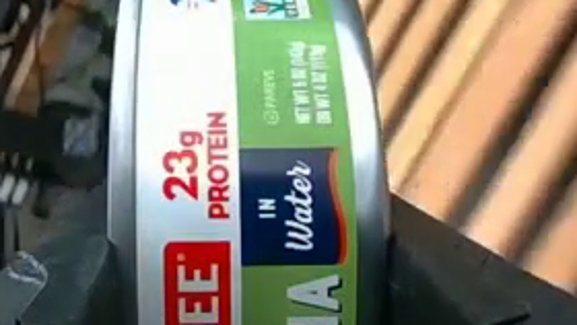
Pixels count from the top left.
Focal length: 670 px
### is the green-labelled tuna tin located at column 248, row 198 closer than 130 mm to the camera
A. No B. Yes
B.

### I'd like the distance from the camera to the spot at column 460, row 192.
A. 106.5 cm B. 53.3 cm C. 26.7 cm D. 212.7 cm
C.

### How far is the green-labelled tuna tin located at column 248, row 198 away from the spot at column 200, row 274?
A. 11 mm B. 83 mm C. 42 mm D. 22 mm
A.

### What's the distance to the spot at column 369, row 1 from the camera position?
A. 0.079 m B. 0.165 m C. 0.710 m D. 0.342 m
D.

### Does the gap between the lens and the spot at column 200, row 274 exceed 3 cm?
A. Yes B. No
A.

